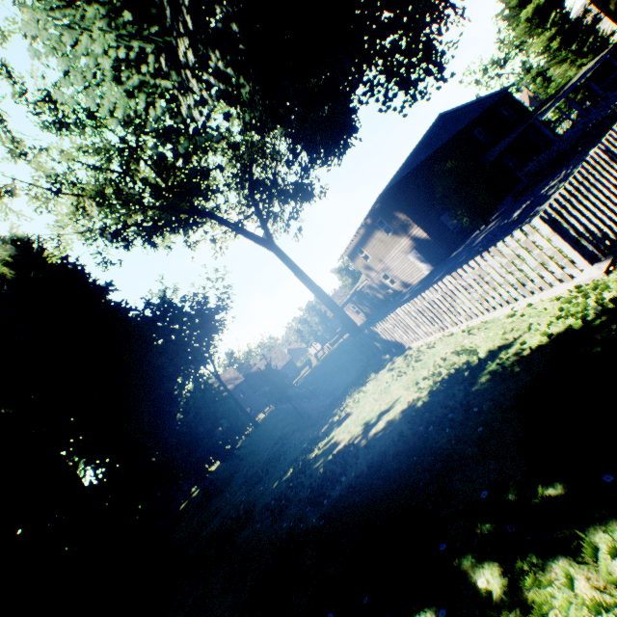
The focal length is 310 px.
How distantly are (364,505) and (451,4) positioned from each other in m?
23.7

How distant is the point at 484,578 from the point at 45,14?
520 inches

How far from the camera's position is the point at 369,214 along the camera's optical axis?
25891mm

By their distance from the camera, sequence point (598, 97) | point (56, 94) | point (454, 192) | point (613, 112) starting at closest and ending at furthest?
1. point (56, 94)
2. point (613, 112)
3. point (454, 192)
4. point (598, 97)

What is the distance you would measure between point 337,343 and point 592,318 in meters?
40.1

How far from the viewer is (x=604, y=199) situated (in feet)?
17.9

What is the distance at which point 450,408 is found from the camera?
5.07 metres

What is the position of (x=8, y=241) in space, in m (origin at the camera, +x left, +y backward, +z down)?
(23.07, -23.70, -5.15)

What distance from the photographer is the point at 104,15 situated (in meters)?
8.38

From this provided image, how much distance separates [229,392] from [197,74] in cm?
3064

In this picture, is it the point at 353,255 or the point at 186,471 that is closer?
the point at 186,471

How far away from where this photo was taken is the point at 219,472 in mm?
28484

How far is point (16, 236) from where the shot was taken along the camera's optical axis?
76.3ft

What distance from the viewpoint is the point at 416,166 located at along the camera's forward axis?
25.3 metres

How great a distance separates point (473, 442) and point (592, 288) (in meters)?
3.00

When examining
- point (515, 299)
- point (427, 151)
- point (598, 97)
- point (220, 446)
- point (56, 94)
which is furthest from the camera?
point (598, 97)

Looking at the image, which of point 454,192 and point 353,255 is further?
point 353,255

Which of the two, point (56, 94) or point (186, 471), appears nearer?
point (56, 94)

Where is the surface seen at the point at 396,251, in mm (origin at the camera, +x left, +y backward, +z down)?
(-7680, -26859, -4994)

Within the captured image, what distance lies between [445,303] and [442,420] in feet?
12.1

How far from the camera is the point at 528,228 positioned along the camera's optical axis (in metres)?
5.19

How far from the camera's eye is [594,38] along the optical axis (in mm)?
28328

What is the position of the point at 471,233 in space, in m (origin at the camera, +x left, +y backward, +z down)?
(-12.57, -23.73, -5.75)
